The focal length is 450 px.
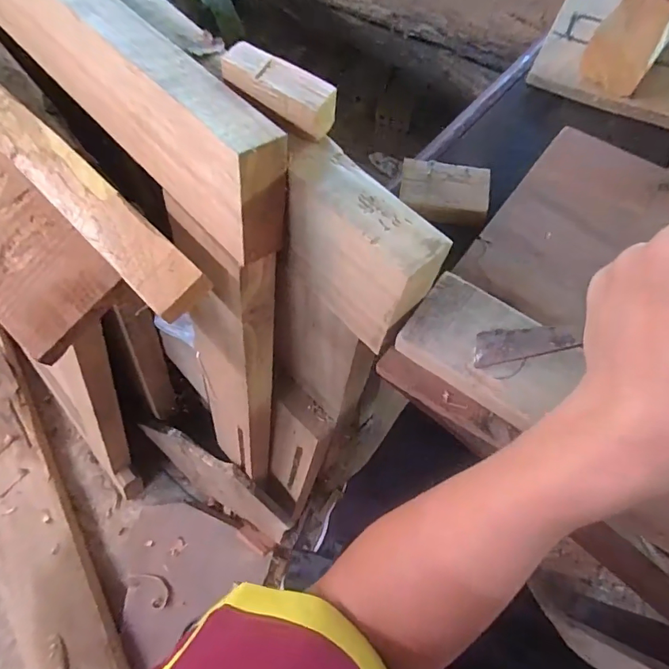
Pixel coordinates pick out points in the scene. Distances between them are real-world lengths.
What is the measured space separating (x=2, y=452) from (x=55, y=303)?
33.40 inches

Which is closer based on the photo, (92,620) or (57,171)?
(57,171)

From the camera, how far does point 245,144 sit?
0.790 feet

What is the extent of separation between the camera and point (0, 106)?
0.383 meters

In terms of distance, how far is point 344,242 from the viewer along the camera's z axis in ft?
0.892

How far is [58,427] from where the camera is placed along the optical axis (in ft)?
3.411

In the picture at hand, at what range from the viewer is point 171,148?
295 millimetres

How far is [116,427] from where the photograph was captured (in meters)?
0.775

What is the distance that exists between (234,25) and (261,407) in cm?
154.2

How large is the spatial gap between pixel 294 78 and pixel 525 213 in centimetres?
19.9

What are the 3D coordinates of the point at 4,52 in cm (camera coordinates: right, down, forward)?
(-33.4, -28.5, 46.0)

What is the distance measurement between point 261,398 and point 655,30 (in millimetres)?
487

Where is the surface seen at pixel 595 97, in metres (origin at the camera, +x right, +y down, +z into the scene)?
(0.233, -0.212, 0.407)

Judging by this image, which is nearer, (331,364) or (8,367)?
(331,364)

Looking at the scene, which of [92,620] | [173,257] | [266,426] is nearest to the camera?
[173,257]

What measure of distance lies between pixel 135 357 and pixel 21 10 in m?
0.414

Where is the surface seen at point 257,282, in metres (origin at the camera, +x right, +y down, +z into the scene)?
(-0.058, -0.039, 0.339)

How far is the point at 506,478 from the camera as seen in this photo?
207mm

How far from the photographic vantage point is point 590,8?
43.0cm

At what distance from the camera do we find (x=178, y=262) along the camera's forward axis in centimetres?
31.5

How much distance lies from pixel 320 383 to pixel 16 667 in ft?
3.027

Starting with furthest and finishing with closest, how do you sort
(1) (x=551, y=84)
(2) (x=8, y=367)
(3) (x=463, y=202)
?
(2) (x=8, y=367), (1) (x=551, y=84), (3) (x=463, y=202)

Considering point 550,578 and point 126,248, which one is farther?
point 550,578
